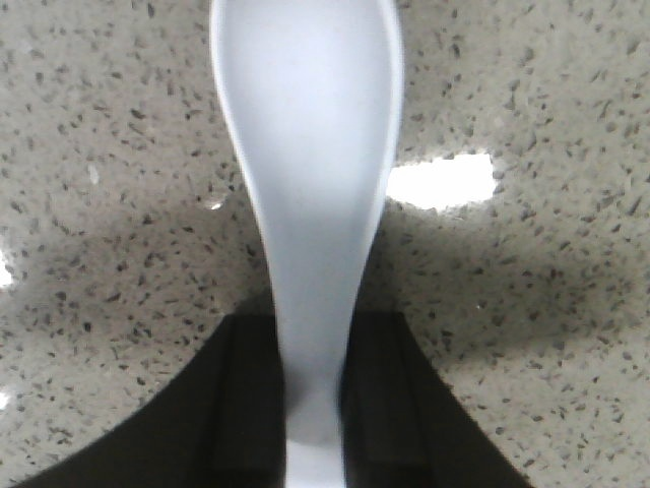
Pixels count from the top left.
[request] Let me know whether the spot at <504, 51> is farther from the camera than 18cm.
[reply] no
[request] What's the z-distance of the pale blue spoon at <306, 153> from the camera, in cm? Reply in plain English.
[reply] In this image, the depth of the pale blue spoon at <306, 153> is roughly 10.6cm.
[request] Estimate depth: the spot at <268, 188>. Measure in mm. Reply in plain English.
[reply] The spot at <268, 188> has a depth from the camera of 109mm.
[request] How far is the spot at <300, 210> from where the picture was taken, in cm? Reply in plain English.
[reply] The range from the camera to the spot at <300, 210> is 10.8cm.
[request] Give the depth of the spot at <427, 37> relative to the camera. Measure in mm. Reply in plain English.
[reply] Measured from the camera, the spot at <427, 37> is 112mm away.
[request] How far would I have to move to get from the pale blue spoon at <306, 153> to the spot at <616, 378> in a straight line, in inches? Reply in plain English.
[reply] The real-world distance between the pale blue spoon at <306, 153> and the spot at <616, 378> is approximately 4.1in.
